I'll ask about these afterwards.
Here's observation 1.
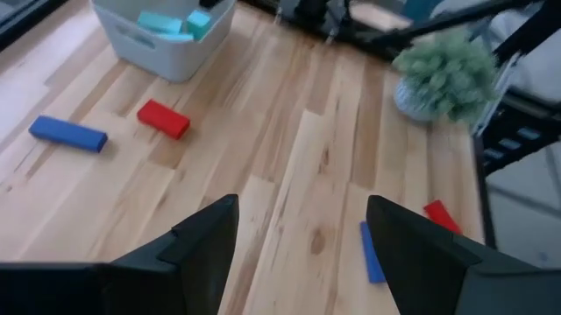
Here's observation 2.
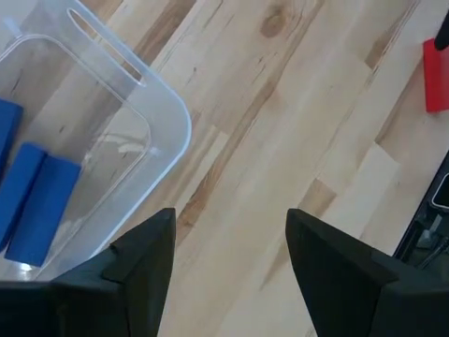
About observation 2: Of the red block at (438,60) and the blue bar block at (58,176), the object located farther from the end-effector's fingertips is the red block.
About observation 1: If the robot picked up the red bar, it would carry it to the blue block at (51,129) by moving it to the left in the frame.
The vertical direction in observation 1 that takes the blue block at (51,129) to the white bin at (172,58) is up.
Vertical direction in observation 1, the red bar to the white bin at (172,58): up.
